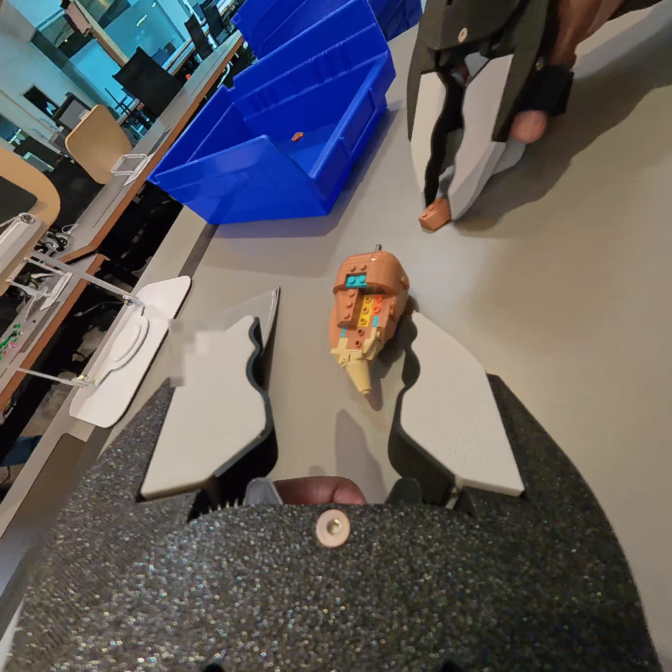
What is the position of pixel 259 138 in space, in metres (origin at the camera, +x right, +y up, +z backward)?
(-0.066, 0.170, -0.243)

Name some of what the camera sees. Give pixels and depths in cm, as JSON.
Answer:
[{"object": "brown lego model", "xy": [365, 309], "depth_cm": 19.1}, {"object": "white stand", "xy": [123, 349], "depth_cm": 39.9}, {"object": "brick", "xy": [434, 216], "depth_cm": 22.9}, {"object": "instruction booklet", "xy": [269, 320], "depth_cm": 28.0}]

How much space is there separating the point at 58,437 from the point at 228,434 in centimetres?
50.3

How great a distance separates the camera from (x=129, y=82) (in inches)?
87.74

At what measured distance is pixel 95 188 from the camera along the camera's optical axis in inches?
76.05

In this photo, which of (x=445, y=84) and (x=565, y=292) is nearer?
(x=565, y=292)

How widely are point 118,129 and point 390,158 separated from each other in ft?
6.561

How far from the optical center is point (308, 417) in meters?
0.213

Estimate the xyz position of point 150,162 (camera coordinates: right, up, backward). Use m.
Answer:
(-1.012, 0.945, -1.539)

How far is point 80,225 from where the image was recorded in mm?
1706

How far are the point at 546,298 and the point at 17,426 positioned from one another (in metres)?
1.859

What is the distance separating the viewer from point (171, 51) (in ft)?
15.895

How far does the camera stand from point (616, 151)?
190 millimetres

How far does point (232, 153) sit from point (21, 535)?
0.491 m

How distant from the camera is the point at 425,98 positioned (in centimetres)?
20.8

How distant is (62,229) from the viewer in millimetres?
1774

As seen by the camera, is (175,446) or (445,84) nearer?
(175,446)
